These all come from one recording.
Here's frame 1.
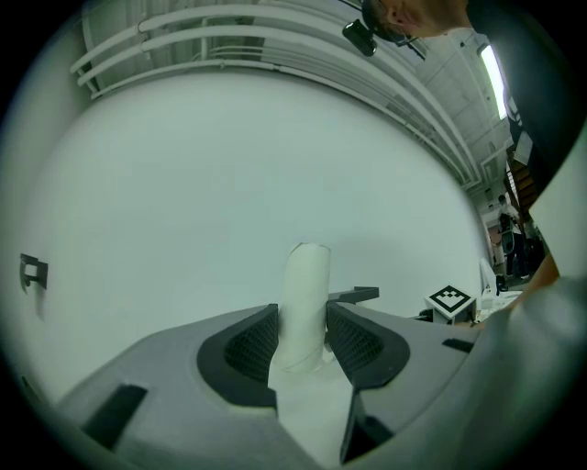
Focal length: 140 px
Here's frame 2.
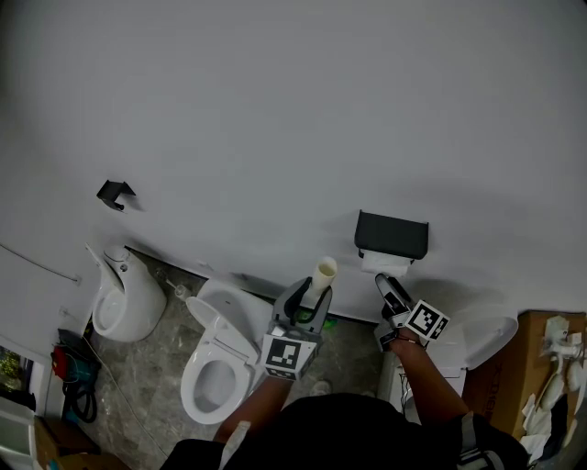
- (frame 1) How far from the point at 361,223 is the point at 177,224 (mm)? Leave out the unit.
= 505
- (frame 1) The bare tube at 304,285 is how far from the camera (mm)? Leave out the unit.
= 105
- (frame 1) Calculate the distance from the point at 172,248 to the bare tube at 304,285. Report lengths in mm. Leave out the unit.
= 309
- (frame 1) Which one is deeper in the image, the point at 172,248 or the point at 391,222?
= point at 391,222
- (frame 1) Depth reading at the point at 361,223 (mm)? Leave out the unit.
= 418
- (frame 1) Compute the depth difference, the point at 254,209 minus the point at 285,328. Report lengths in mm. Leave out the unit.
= 221
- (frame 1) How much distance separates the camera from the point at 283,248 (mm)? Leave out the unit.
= 317
